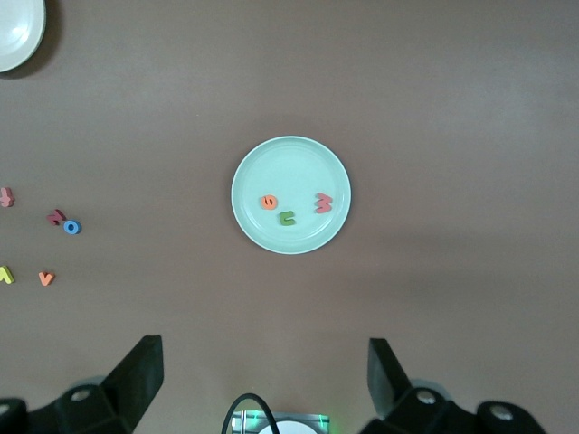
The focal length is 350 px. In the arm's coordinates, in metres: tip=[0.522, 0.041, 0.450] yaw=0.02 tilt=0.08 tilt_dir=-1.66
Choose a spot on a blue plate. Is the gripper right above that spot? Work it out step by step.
Blue plate: pixel (290, 189)
Spot straight below the gripper: (285, 203)
Error right in the image ≈ 0.010 m
Error up in the image ≈ 0.024 m
Image right, in the arm's axes = (cos(yaw), sin(yaw)) = (cos(0.02), sin(0.02)) = (1.000, 0.020)
Image up, in the arm's axes = (-sin(yaw), cos(yaw)) = (-0.020, 1.000)
Move = error right × image right + error up × image up = 0.010 × (1.000, 0.020) + 0.024 × (-0.020, 1.000) = (0.010, 0.024) m
Target = tip + move = (0.522, 0.041) + (0.010, 0.024) = (0.532, 0.065) m
Length of the move = √(0.010² + 0.024²) = 0.026 m
Lined up (within 0.02 m)? 0.026 ≥ 0.02, so no
